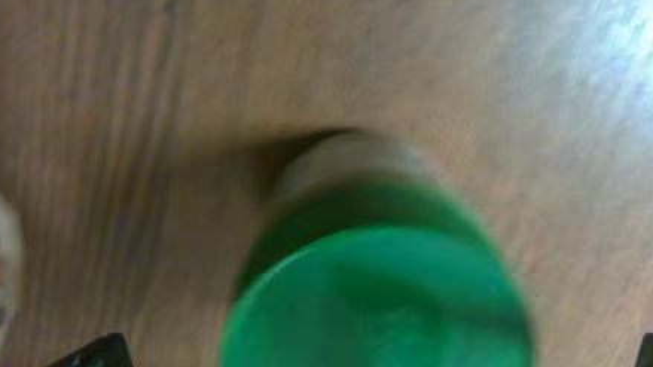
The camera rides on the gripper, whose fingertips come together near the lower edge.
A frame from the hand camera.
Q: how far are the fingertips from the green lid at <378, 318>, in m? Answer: About 0.008 metres
